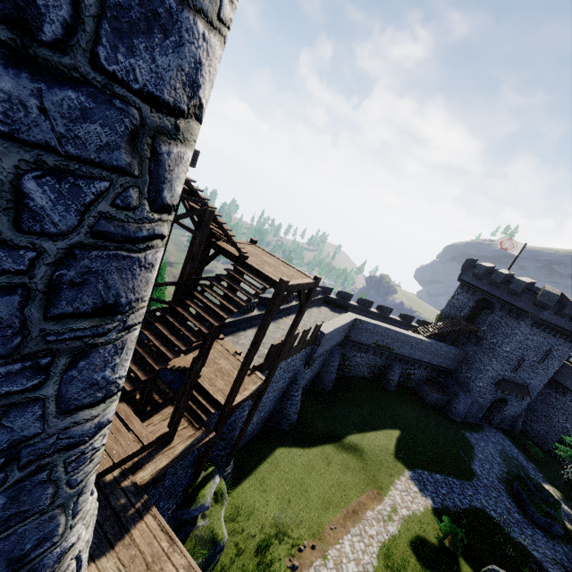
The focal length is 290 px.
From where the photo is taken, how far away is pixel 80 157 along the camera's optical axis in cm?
150

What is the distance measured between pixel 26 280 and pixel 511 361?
41.2 m

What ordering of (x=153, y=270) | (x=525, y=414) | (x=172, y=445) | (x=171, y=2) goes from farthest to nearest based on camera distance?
(x=525, y=414) > (x=172, y=445) > (x=153, y=270) > (x=171, y=2)

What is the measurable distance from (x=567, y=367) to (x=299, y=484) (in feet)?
129

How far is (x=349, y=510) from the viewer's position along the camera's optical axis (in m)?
17.5

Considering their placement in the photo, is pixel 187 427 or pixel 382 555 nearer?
pixel 187 427

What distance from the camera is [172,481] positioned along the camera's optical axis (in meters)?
10.8

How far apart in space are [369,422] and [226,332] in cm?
1743

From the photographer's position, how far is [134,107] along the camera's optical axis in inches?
62.2

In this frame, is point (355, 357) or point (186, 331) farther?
point (355, 357)

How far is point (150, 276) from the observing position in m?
2.35

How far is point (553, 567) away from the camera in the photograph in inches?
693

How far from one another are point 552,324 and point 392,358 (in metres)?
16.7

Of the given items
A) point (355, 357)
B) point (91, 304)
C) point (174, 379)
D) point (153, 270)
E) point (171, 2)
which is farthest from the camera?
point (355, 357)

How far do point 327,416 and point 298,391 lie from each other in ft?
18.9

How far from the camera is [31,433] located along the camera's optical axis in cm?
210

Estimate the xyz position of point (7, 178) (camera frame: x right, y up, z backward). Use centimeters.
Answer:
(-128, 50, -132)

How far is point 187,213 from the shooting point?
7.80 m

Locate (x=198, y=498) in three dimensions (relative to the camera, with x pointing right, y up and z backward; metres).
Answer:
(-3.81, -9.27, -12.49)

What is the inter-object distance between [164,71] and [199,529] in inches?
663

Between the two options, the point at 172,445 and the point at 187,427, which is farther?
the point at 187,427

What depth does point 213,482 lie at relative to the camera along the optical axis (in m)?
13.8

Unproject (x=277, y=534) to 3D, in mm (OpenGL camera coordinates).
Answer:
(-446, -13015, -15008)
